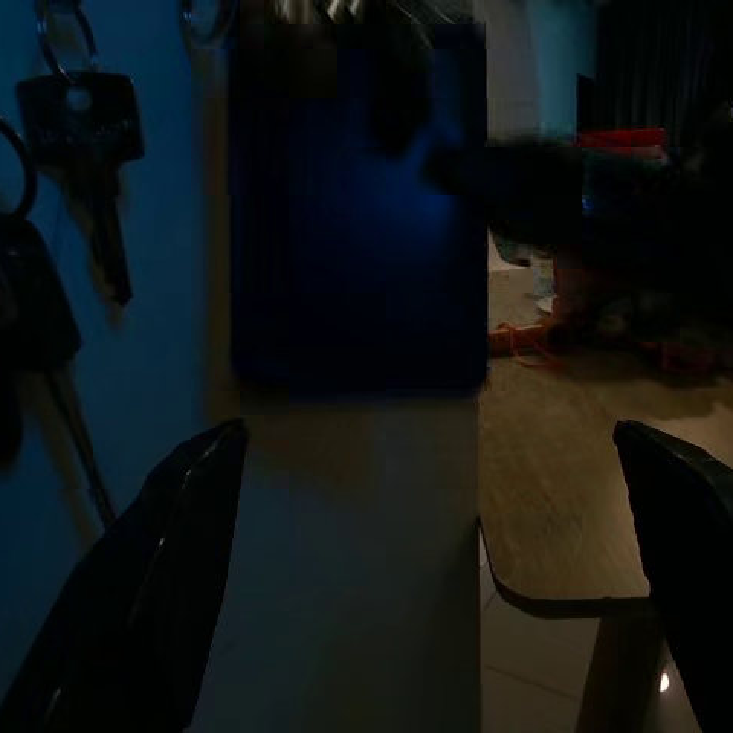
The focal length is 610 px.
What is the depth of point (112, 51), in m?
0.15
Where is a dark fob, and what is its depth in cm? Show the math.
Pixel: (83, 125)
Edge pixels: (70, 71), (122, 304)
Apparent size = sqrt((122 - 70)^2 + (304 - 71)^2) = 239 px
Real size ≈ 5.4 cm
Distance = focal length * real size / apparent size = 610 * 5.4 / 239 = 13.8 cm
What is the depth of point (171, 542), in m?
0.08
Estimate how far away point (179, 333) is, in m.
0.18
